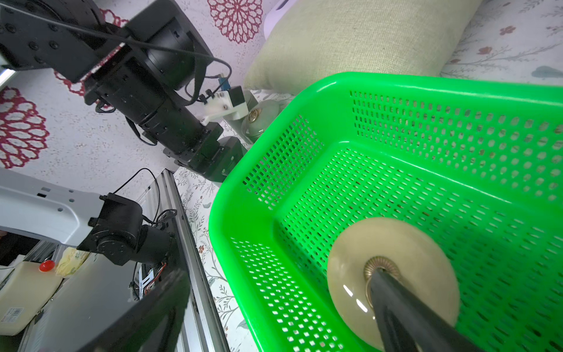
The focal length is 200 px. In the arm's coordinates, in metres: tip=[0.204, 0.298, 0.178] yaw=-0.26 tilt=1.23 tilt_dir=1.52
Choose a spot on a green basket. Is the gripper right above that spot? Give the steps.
Green basket: pixel (396, 170)
Going straight down, the gripper lands at: (361, 322)
Offset right in the image ≈ 0.086 m
Offset up in the image ≈ 0.149 m
Image right, in the arm's axes = (cos(yaw), sin(yaw)) = (cos(-0.26), sin(-0.26)) = (0.966, -0.257)
Image up, in the arm's axes = (-sin(yaw), cos(yaw)) = (0.257, 0.966)
Move = offset right * image right + offset up * image up = 0.086 * (0.966, -0.257) + 0.149 * (0.257, 0.966) = (0.121, 0.122) m
Goal = tip + move = (0.204, 0.298) + (0.121, 0.122) = (0.325, 0.420) m
Distance to move = sqrt(0.121^2 + 0.122^2) = 0.172 m
Lined up (within 0.02 m)? 0.172 >= 0.02, so no
